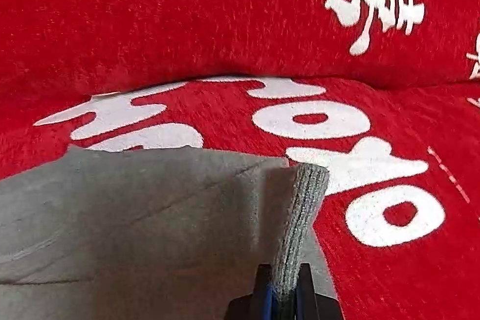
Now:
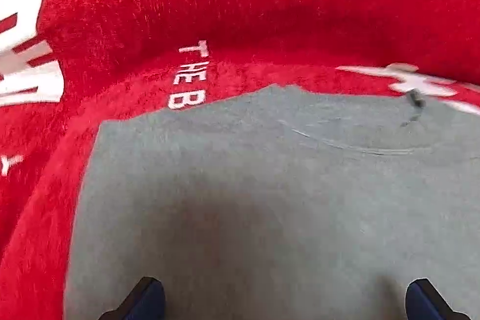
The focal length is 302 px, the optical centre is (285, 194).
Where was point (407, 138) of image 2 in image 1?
[32, 230]
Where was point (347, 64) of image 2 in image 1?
[41, 116]
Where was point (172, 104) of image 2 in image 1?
out of view
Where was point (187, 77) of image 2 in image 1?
out of view
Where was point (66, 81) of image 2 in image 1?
out of view
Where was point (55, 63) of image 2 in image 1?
out of view
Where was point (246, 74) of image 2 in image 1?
out of view
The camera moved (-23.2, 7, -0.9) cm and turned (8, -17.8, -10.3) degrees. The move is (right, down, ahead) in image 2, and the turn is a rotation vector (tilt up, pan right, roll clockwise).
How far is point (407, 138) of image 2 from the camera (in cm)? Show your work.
Match in image 1: (32, 230)
Lens distortion: too large to triangulate
Depth by eye ~ 22.4 cm
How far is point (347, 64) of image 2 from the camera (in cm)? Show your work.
Match in image 1: (41, 116)
Lens distortion: too large to triangulate
Depth by eye ~ 32.6 cm
